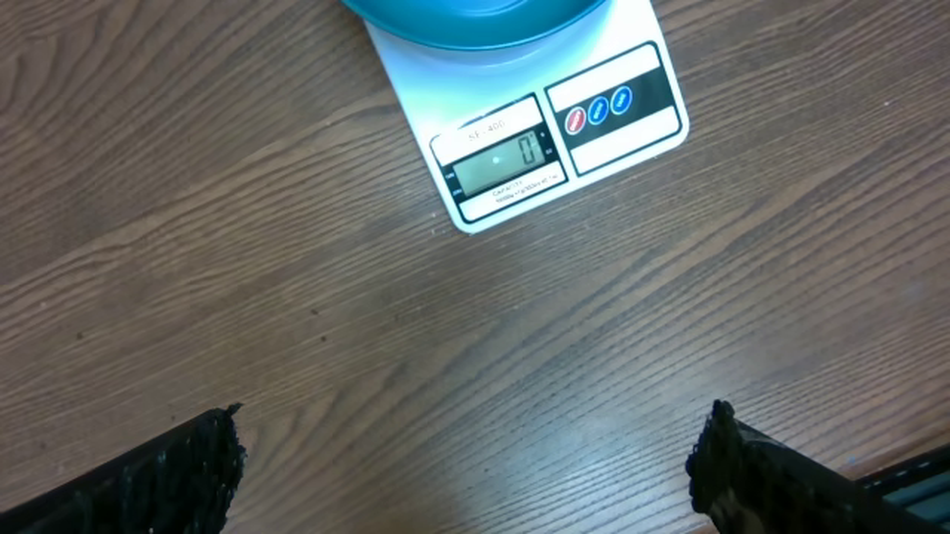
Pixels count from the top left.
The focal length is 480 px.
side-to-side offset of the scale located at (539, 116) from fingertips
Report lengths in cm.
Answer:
Roughly 3.7 cm right for the scale located at (539, 116).
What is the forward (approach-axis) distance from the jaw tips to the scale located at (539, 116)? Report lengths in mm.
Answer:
Roughly 221 mm.
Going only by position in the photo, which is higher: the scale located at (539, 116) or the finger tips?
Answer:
In the photo, the scale located at (539, 116) appears higher than the finger tips.
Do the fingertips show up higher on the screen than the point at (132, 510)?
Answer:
Yes.
